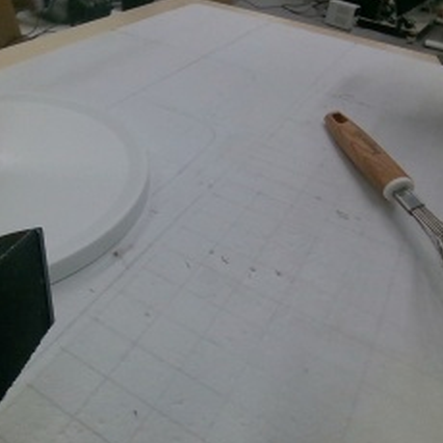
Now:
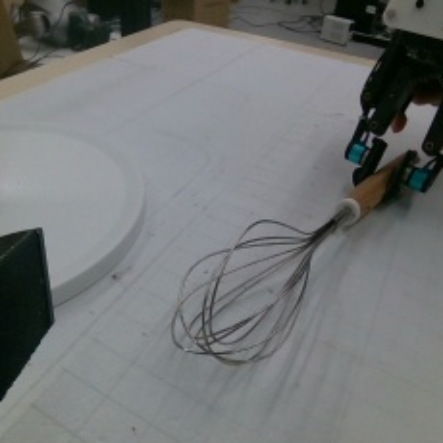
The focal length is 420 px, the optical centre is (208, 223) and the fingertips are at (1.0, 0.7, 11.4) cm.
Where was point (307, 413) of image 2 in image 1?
[316, 400]
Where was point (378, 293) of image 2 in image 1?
[389, 279]
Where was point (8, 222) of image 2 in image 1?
[5, 194]
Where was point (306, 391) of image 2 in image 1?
[316, 378]
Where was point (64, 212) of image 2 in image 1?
[64, 187]
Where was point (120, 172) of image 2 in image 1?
[123, 146]
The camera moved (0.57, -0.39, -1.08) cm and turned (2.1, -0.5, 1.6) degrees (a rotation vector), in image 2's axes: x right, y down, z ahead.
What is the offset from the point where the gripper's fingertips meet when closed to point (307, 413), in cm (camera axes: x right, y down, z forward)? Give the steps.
Same point in image 1: (316, 400)
Lens distortion: small
Without the rotation = (316, 400) rotated by (-2.1, 0.5, -1.6) degrees = (327, 416)
Parallax in x = 327 − 307 = 20 px
Pixels from centre = 327 − 208 = 119 px
Depth = (focal length × move right − pixels from centre × move ahead) ÷ parallax = (420 × 0.57 − 119 × (-1.08)) ÷ 20 = (239.4 − (-128.52)) ÷ 20 = 367.92 ÷ 20 = 18.4 cm
Right of the camera = (x − centre x) × depth ÷ focal length = (307 − 208) × 18.4 ÷ 420 = 4.3 cm
Down from the camera = (y − centre y) × depth ÷ focal length = (413 − 223) × 18.4 ÷ 420 = 8.3 cm
From the fingertips = (right, down, depth) − fingertips = (4.3, 8.3, 18.4) − (1.0, 0.7, 11.4) = (3.3, 7.6, 7.0) cm
Would the fingertips close on that exact spot? no
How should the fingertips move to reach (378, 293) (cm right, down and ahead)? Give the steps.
Same point in image 1: (389, 279)
Lens distortion: small
Without the rotation = (389, 279) rotated by (-2.1, 0.5, -1.6) degrees = (396, 290)
Parallax in x = 396 − 378 = 18 px
Pixels from centre = 396 − 208 = 188 px
Depth = (focal length × move right − pixels from centre × move ahead) ÷ parallax = (420 × 0.57 − 188 × (-1.08)) ÷ 18 = (239.4 − (-203.04)) ÷ 18 = 442.44 ÷ 18 = 24.6 cm
Right of the camera = (x − centre x) × depth ÷ focal length = (378 − 208) × 24.6 ÷ 420 = 10.0 cm
Down from the camera = (y − centre y) × depth ÷ focal length = (293 − 223) × 24.6 ÷ 420 = 4.1 cm
From the fingertips = (right, down, depth) − fingertips = (10.0, 4.1, 24.6) − (1.0, 0.7, 11.4) = (9.0, 3.4, 13.2) cm
Would the fingertips close on that exact spot? no
